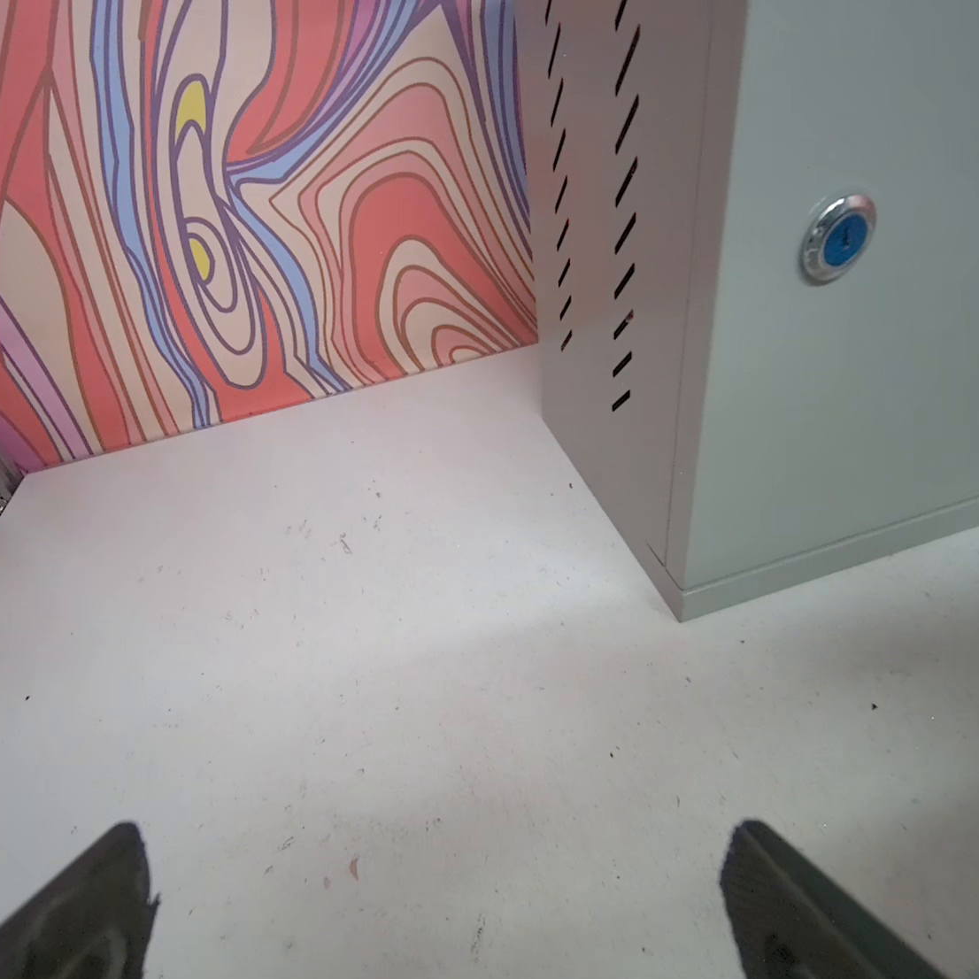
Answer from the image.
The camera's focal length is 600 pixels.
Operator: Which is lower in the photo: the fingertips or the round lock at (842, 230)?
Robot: the fingertips
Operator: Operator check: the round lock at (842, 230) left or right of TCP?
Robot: right
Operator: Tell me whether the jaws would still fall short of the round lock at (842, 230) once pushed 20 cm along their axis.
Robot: no
